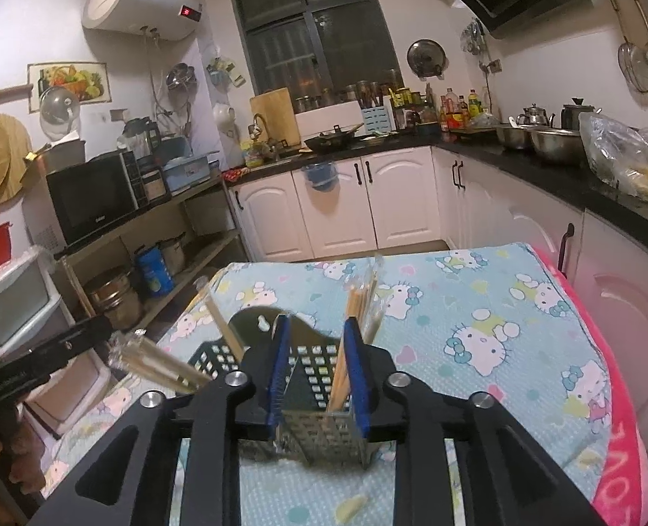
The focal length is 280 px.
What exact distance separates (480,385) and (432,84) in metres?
2.055

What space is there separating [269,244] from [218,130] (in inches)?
36.03

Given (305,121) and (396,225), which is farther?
(305,121)

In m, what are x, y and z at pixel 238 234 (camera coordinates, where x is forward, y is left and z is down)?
(1.739, 0.549, -0.179)

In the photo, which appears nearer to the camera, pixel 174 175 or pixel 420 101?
pixel 174 175

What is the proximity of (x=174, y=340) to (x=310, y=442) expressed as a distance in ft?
1.309

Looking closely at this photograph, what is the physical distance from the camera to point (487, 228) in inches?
34.30

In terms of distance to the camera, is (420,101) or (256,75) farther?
(256,75)

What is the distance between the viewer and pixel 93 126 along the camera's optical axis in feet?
3.156

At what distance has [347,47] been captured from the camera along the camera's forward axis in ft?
5.546

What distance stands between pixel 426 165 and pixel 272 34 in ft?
5.629

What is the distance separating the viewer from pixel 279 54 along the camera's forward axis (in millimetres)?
1834

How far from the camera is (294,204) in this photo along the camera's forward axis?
5.408 ft

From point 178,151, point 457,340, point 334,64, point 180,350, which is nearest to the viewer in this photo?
point 457,340

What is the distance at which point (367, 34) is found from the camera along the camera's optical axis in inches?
62.94

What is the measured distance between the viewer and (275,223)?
1.724 metres

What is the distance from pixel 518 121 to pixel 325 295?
2.796 ft

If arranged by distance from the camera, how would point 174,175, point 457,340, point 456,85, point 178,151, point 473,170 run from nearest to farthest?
point 457,340, point 473,170, point 174,175, point 178,151, point 456,85

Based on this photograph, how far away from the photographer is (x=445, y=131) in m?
1.614

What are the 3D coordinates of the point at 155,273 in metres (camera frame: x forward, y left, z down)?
(1.014, 0.697, 0.046)

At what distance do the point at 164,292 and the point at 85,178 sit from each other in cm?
58.5

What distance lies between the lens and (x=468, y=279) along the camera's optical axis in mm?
466

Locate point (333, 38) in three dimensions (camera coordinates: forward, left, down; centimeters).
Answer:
(167.5, -9.0, -175.1)
